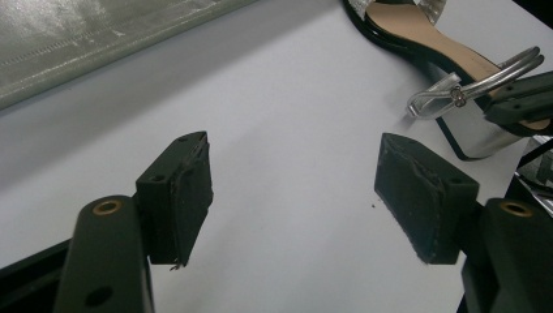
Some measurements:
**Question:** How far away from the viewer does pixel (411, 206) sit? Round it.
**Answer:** About 9 centimeters from the camera.

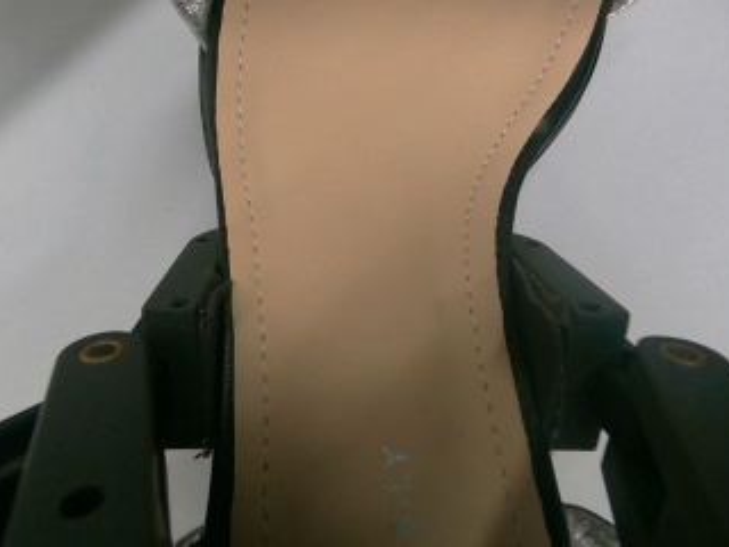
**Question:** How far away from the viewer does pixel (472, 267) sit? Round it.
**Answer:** About 8 centimeters from the camera.

